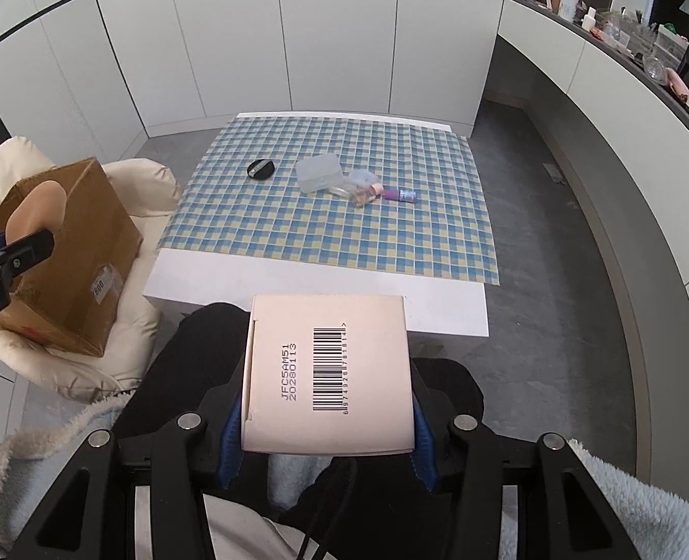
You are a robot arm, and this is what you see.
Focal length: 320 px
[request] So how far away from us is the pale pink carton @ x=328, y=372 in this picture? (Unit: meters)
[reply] 0.086 m
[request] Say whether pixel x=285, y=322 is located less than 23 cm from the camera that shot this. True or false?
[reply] true
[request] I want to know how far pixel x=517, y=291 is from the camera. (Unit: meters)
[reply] 0.964 m
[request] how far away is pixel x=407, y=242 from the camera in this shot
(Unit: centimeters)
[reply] 49.3 cm
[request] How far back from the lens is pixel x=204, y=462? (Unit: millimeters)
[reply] 61 mm
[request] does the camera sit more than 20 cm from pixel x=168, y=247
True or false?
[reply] true
